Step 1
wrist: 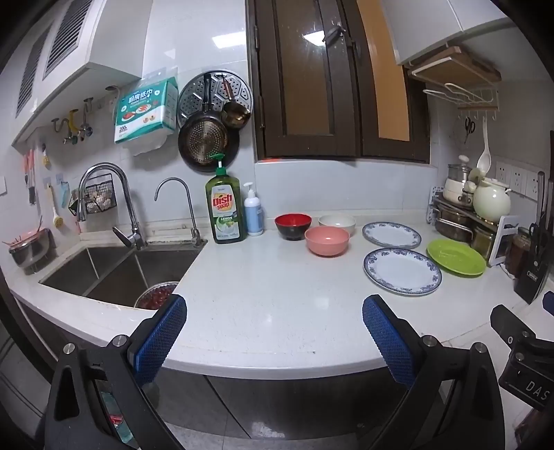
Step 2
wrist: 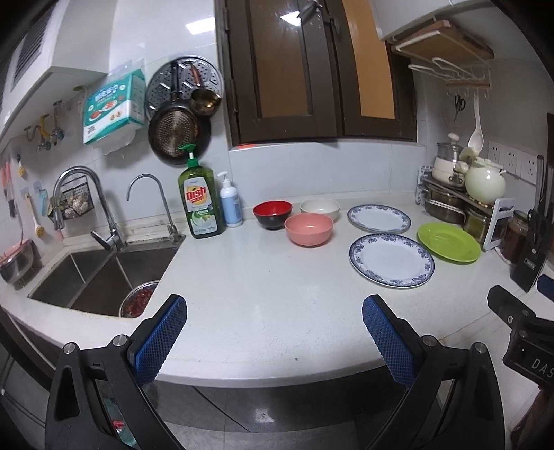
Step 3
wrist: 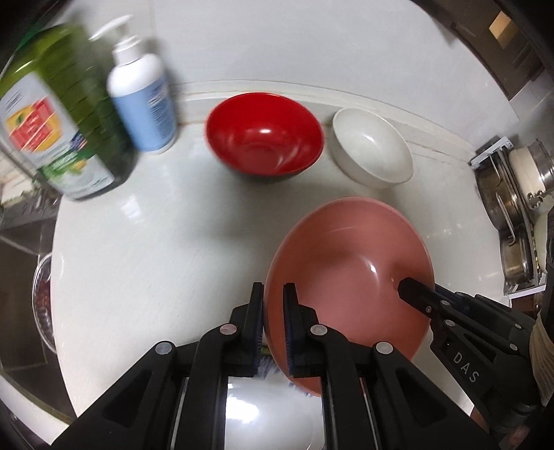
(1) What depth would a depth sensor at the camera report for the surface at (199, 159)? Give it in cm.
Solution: 23.8 cm
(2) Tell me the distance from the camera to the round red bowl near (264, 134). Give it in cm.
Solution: 23.6 cm
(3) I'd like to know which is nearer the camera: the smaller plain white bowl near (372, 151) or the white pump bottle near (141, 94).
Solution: the white pump bottle
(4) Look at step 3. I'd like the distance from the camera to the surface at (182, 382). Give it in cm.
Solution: 6.2 cm
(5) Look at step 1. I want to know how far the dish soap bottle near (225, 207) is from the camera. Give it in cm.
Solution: 64.6 cm
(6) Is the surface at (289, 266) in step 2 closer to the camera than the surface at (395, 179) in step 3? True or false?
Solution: false
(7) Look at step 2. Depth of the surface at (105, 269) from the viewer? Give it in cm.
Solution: 59.3 cm
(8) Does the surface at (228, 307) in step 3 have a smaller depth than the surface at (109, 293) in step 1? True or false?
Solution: true
